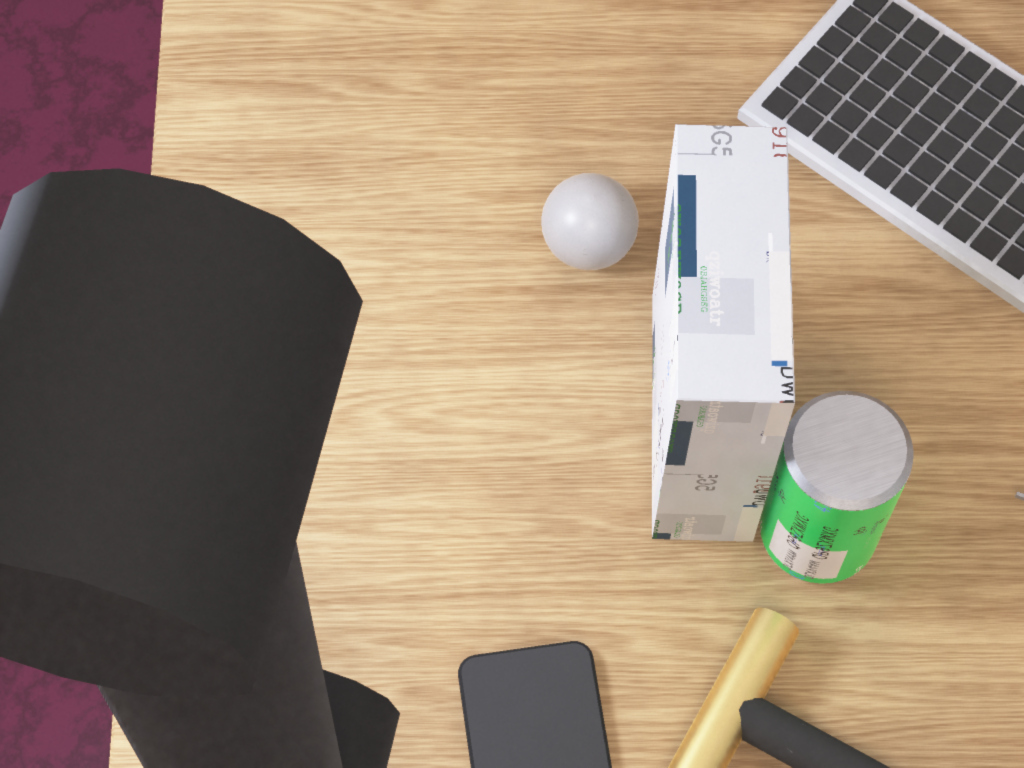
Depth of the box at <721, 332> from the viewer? 1016 millimeters
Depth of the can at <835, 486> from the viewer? 1061 millimeters
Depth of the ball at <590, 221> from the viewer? 1201 millimeters
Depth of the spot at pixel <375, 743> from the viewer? 931 millimeters
